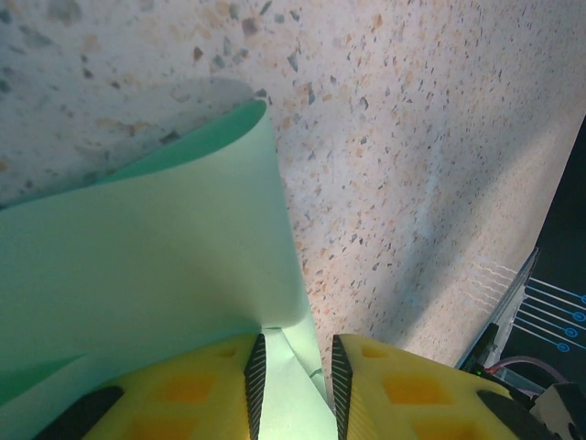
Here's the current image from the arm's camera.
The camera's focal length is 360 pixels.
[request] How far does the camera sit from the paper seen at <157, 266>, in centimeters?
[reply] 6.3 centimeters.
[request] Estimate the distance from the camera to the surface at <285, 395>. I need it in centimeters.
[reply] 11.2 centimeters.
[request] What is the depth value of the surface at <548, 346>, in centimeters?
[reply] 64.3 centimeters.
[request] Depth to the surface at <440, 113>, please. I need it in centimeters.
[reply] 13.2 centimeters.
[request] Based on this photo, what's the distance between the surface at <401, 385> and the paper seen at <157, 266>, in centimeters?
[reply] 5.0 centimeters.
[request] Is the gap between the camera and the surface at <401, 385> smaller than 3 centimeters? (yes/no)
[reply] No.
